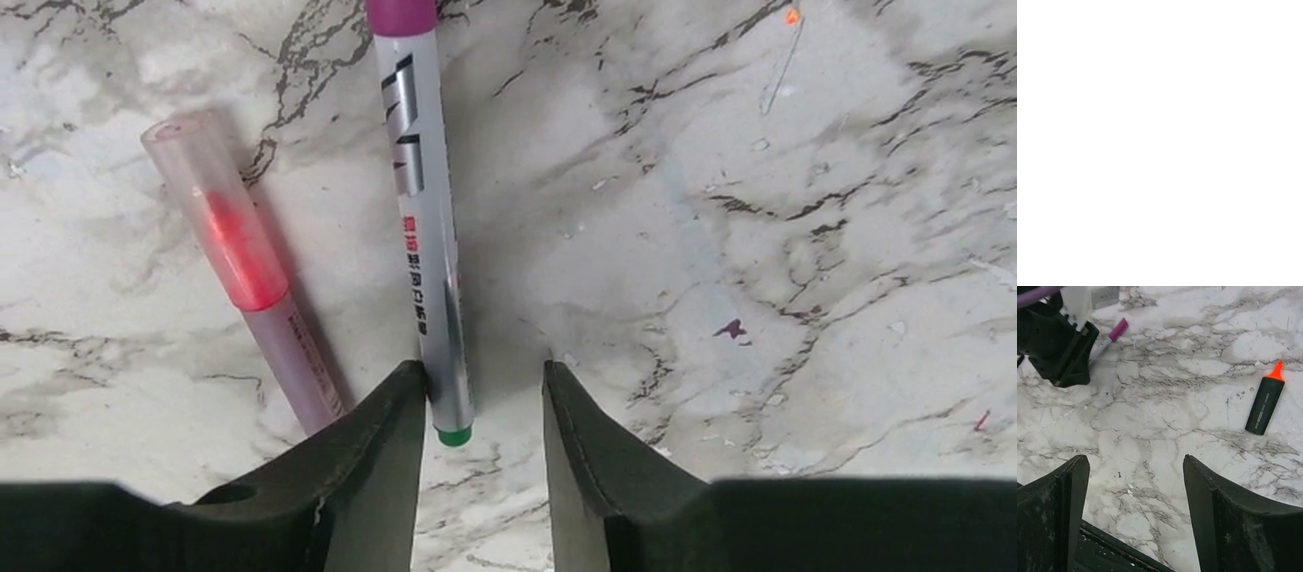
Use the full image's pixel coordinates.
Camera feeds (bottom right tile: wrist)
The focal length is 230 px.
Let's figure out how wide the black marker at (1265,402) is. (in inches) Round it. 1 in.
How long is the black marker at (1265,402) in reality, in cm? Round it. 10 cm.
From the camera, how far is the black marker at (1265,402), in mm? 298 mm.
